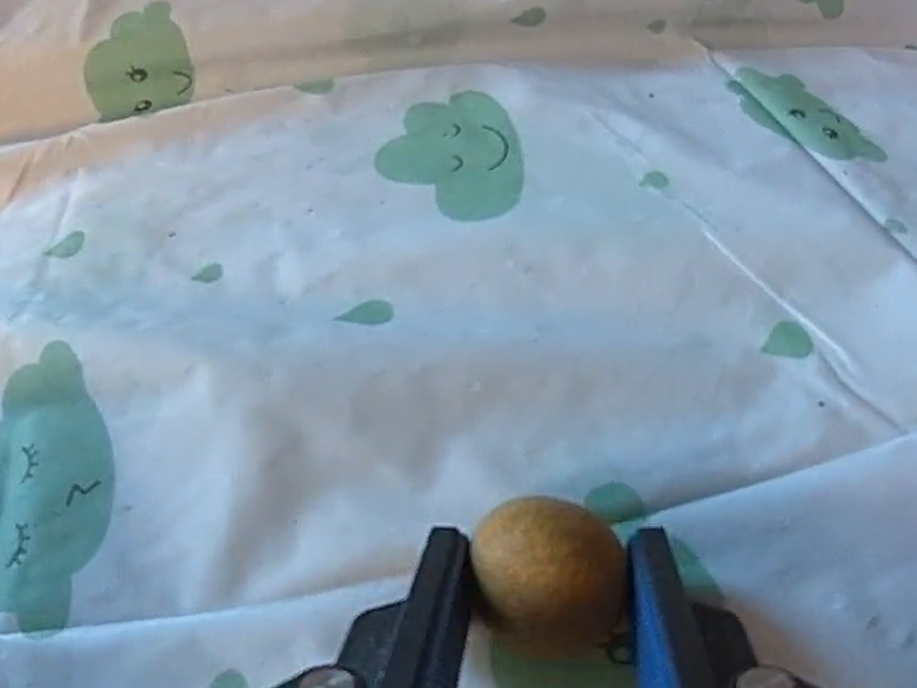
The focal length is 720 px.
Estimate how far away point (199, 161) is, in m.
0.203
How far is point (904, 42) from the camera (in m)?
0.289
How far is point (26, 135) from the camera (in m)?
0.208
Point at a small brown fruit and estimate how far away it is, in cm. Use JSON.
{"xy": [550, 565], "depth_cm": 10.4}
